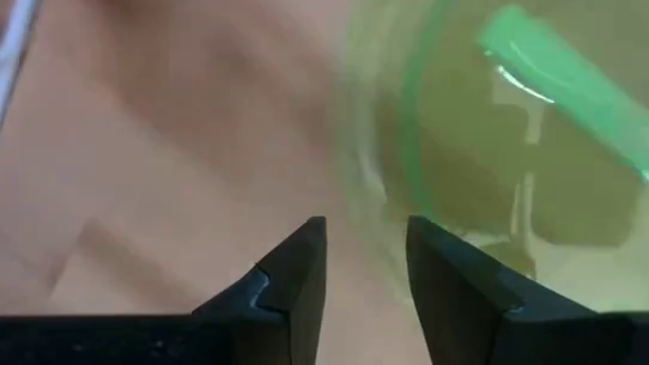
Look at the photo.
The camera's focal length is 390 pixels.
Input: Is the spot at pixel (293, 285) less than 9 cm away from where the picture was taken?
Output: yes
Input: Is the spot at pixel (490, 354) nearer to the camera than the spot at pixel (18, 243), or the other way round?
Output: the spot at pixel (490, 354)
Input: The spot at pixel (210, 309) and the spot at pixel (367, 214): which one is nearer to the camera?
Output: the spot at pixel (210, 309)
